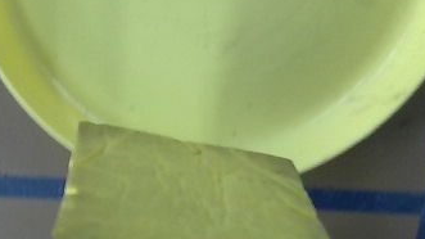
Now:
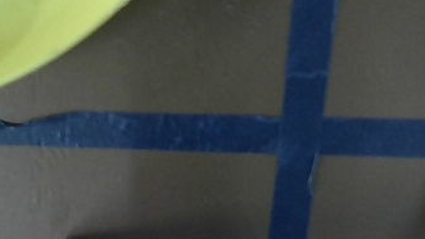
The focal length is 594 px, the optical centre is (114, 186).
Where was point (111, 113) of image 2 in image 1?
[324, 188]
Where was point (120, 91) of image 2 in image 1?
[331, 176]
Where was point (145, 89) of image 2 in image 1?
[347, 175]
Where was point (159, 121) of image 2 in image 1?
[353, 194]
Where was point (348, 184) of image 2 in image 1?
out of view
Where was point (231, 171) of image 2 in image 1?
[392, 224]
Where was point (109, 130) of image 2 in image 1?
[321, 198]
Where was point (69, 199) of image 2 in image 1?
out of view
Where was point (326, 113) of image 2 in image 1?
out of view
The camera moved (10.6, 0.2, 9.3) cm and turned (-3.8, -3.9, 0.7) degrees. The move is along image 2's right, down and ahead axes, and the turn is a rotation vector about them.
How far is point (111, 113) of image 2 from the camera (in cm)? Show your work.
Same point in image 1: (324, 188)
Lens distortion: small
With the camera's turn undone = (324, 188) rotated by (3.8, 3.9, -0.7) degrees = (371, 145)
Shift in x = 371 - 111 = 260 px
Pixels from centre = 371 - 114 = 257 px
Depth = (focal length × move right - pixels from centre × move ahead) / shift = (594 × 10.6 - 257 × 9.3) / 260 = (6296.4 - 2390.1) / 260 = 3906.3 / 260 = 15.0 cm
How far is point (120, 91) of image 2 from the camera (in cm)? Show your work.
Same point in image 1: (331, 176)
Lens distortion: small
With the camera's turn undone = (331, 176) rotated by (3.8, 3.9, -0.7) degrees = (379, 133)
Shift in x = 379 - 120 = 259 px
Pixels from centre = 379 - 114 = 265 px
Depth = (focal length × move right - pixels from centre × move ahead) / shift = (594 × 10.6 - 265 × 9.3) / 259 = (6296.4 - 2464.5) / 259 = 3831.9 / 259 = 14.8 cm
